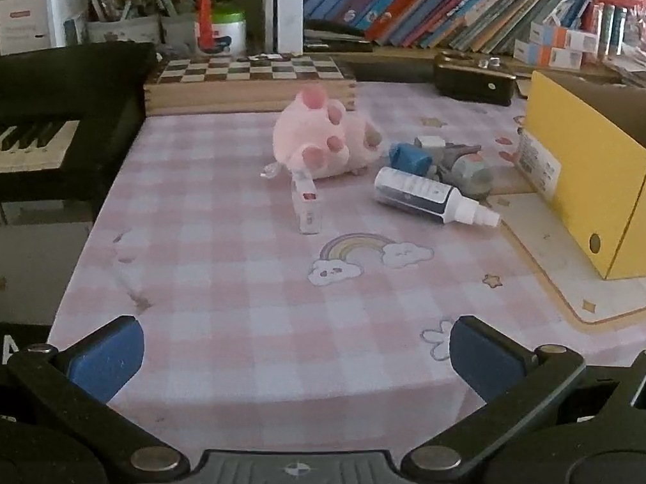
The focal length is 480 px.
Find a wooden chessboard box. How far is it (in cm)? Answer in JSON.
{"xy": [257, 83], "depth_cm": 61.3}
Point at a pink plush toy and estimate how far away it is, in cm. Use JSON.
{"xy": [317, 138], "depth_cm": 43.6}
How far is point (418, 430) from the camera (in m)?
0.287
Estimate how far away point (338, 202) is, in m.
0.441
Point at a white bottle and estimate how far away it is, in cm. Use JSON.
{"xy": [409, 193], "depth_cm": 40.8}
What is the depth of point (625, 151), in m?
0.313
